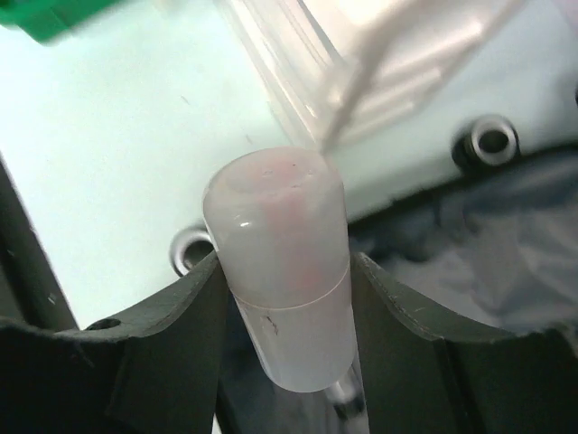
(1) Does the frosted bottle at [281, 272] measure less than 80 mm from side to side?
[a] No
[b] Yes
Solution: [b]
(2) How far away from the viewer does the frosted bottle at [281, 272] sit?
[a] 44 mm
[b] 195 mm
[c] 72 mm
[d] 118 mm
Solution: [d]
